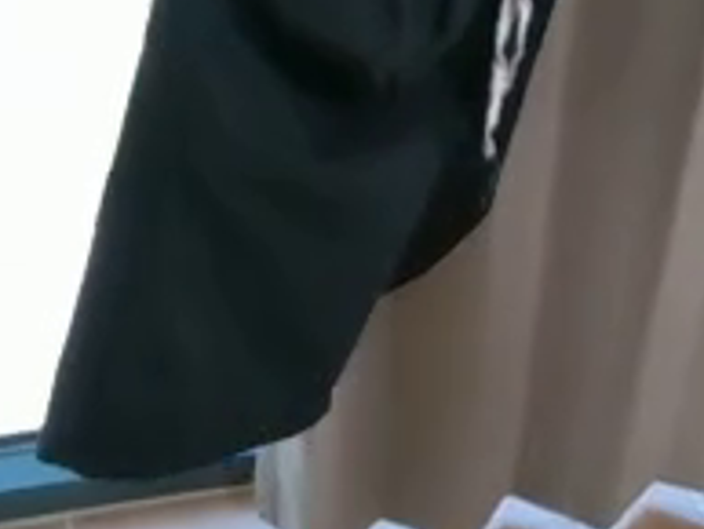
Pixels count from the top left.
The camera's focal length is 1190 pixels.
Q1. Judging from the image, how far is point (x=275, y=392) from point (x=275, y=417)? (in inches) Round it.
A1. about 1in

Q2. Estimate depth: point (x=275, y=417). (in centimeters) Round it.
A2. about 78cm

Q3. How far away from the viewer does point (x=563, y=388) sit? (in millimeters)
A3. about 1414mm

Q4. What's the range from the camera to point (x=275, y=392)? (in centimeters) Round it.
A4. about 77cm

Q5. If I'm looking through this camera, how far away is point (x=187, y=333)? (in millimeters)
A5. about 694mm

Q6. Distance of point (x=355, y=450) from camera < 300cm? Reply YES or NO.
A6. YES

